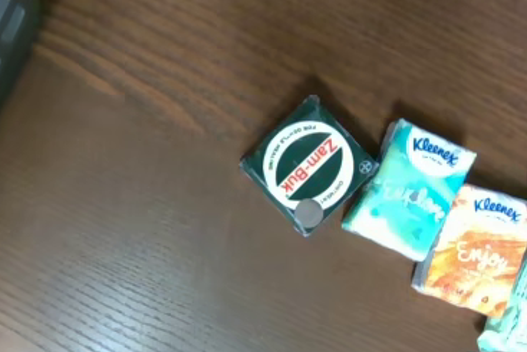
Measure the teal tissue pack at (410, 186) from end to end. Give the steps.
Real size ≈ 7.3 cm
Edge pixels: (383, 244), (435, 135)
Size in the image = √((435 - 383)² + (244 - 135)²) = 121 px
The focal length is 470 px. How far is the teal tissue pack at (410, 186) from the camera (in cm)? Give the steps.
Distance from the camera = focal length · real size / size in the image = 470 · 7.3 / 121 = 28.4 cm
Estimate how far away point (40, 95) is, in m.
0.31
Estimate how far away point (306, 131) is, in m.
0.28
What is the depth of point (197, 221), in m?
0.31
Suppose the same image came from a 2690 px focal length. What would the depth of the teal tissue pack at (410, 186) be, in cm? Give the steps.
Distance from the camera = focal length · real size / size in the image = 2690 · 7.3 / 121 = 162.3 cm
